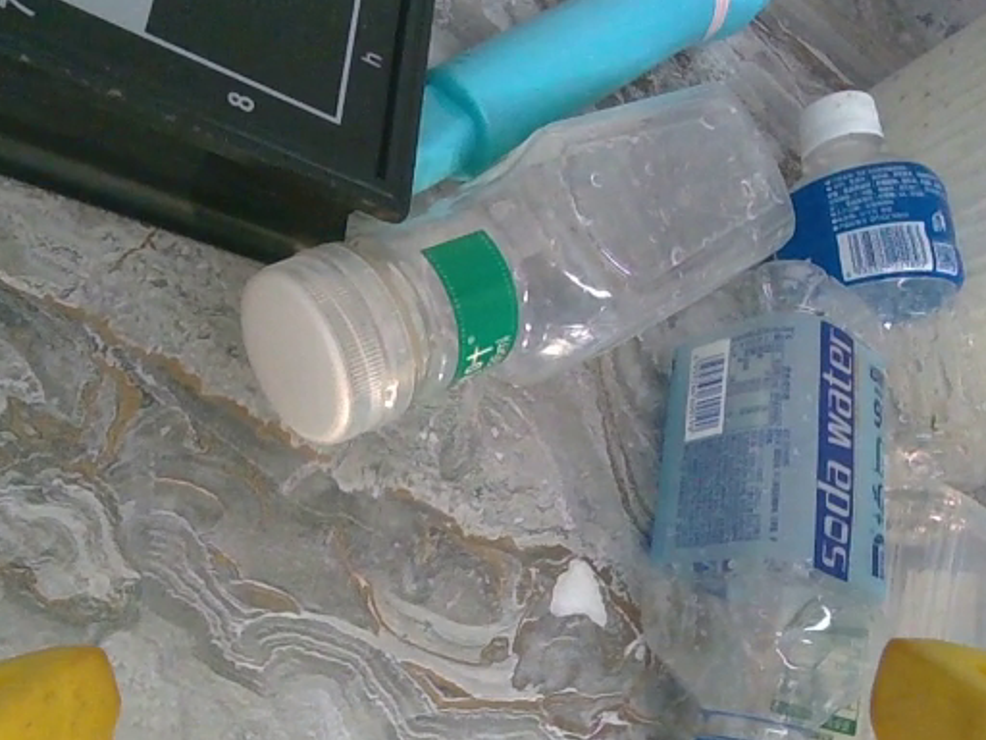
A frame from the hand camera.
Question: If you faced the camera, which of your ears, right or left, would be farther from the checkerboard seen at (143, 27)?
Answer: left

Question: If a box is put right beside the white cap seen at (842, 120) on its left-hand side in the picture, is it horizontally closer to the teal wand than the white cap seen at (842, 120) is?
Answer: yes

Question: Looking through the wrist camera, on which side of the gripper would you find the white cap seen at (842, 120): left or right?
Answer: right

